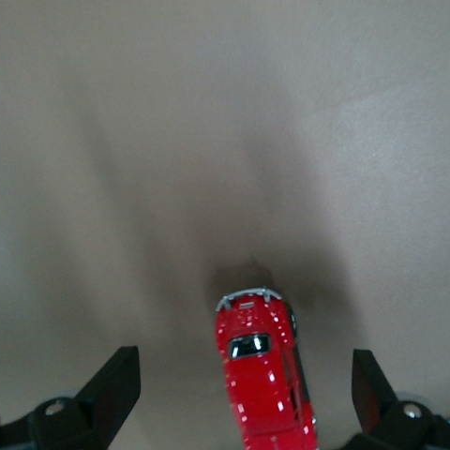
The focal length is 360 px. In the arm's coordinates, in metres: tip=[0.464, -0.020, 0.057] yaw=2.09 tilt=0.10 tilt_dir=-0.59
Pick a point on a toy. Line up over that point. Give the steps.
Toy: at (265, 384)
Spot straight below the gripper: (256, 332)
Offset right in the picture: about 0.005 m
Offset up in the picture: about -0.025 m
Picture right, in the arm's axes = (cos(yaw), sin(yaw)) = (cos(2.09), sin(2.09)) = (-0.496, 0.868)
Picture up, in the arm's axes = (-sin(yaw), cos(yaw)) = (-0.868, -0.496)
Move = offset right * picture right + offset up * picture up = 0.005 * (-0.496, 0.868) + (-0.025) * (-0.868, -0.496) = (0.019, 0.017) m
Goal = tip + move = (0.464, -0.020) + (0.019, 0.017) = (0.483, -0.003) m
Length of the move = sqrt(0.019^2 + 0.017^2) = 0.025 m
Lined up before the move (within 0.02 m)? 0.025 >= 0.02, so no
